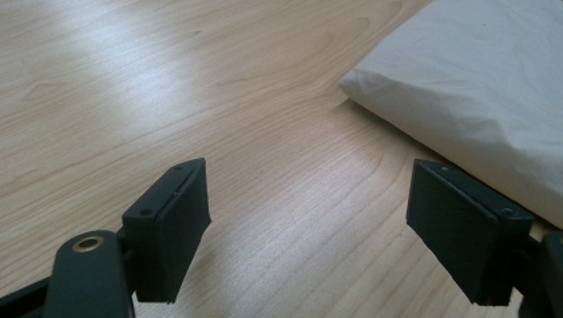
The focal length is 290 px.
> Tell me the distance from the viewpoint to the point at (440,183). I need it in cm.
approximately 7.8 cm
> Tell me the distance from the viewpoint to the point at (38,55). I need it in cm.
approximately 17.9 cm
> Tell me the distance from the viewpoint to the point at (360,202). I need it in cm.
approximately 12.6 cm
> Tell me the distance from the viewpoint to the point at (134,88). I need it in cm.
approximately 16.4 cm
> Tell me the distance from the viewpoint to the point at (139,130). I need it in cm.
approximately 14.6 cm
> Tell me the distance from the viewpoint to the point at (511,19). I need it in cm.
approximately 18.3 cm
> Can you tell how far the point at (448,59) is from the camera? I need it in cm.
approximately 14.3 cm
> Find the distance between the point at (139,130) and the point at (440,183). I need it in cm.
approximately 13.5 cm
